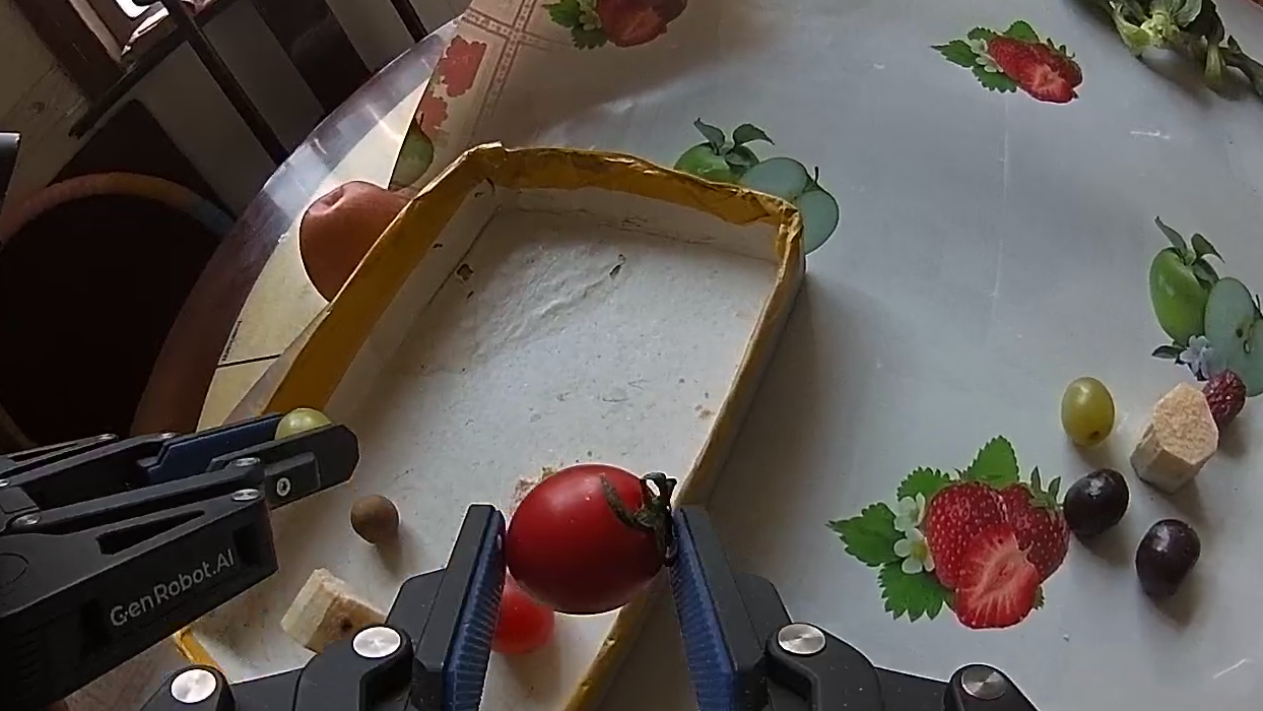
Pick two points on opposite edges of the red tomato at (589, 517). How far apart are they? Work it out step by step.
Physical size: about 3.0 cm
Edges: (581, 614), (594, 463)
Apparent size = sqrt((594 - 581)^2 + (614 - 463)^2) = 152 px
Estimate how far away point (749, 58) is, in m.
0.325
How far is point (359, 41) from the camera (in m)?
1.074
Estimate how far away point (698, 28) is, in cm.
34.8
